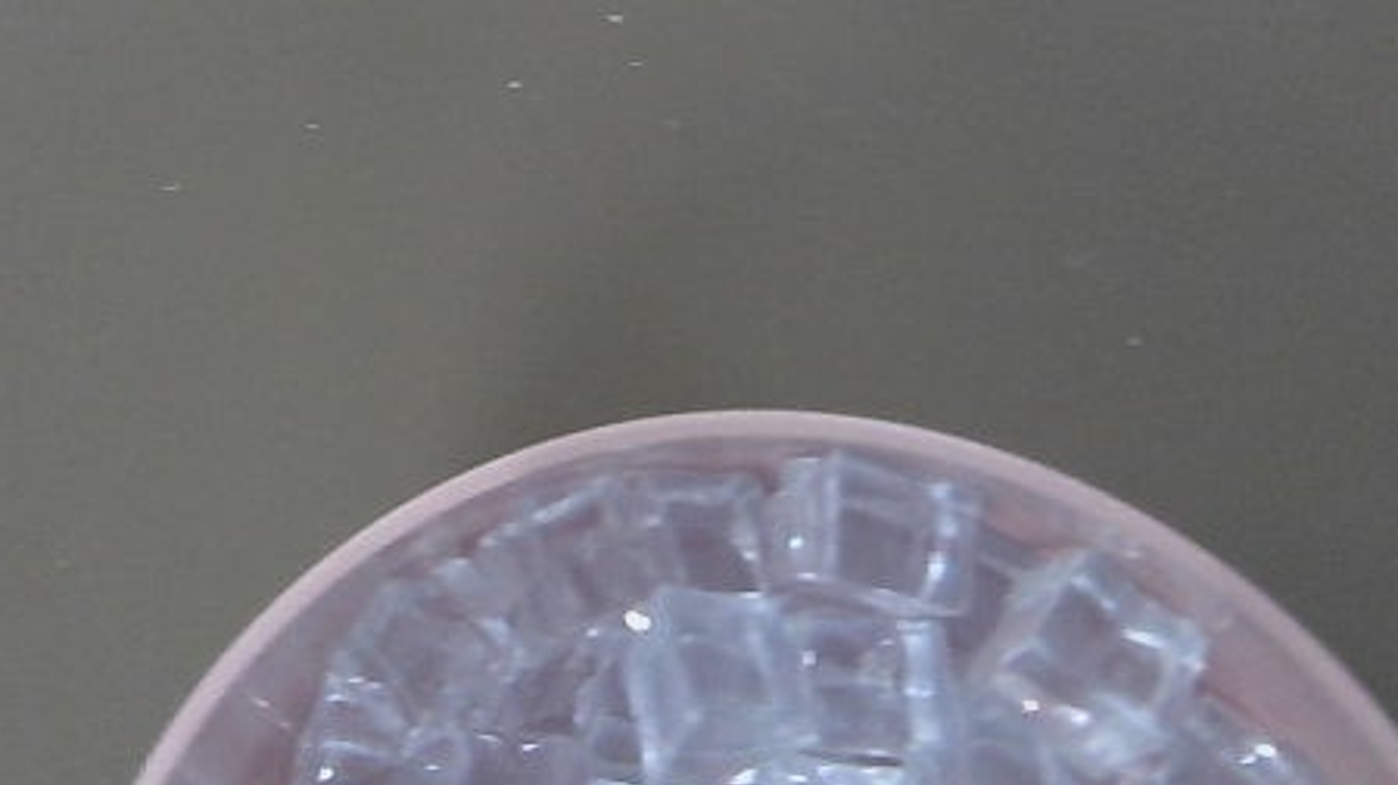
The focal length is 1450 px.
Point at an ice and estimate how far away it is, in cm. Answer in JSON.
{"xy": [873, 534], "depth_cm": 21.2}
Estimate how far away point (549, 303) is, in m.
0.295
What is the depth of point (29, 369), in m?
0.300
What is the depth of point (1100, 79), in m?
0.291
